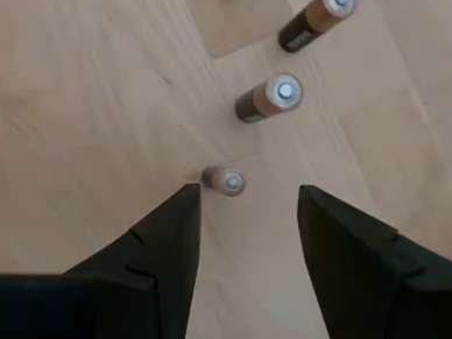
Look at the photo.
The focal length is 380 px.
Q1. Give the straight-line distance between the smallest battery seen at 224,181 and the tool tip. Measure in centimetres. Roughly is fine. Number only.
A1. 2

